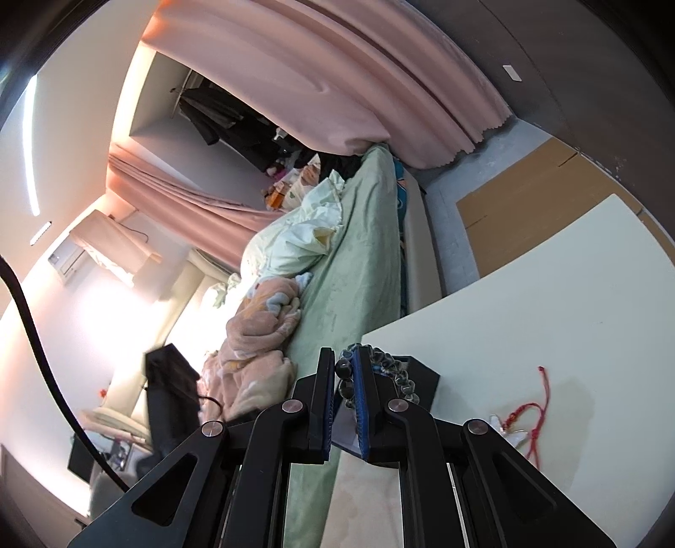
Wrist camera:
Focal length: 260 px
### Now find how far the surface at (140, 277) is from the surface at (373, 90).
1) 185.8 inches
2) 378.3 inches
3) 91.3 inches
3

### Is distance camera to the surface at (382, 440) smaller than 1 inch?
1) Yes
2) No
2

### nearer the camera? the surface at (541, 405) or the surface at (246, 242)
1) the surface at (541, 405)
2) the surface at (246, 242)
1

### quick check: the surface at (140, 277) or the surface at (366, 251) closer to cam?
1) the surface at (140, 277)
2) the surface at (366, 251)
2

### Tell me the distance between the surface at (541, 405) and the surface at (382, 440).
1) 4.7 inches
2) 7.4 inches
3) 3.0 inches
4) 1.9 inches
2

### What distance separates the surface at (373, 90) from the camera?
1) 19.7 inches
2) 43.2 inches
2

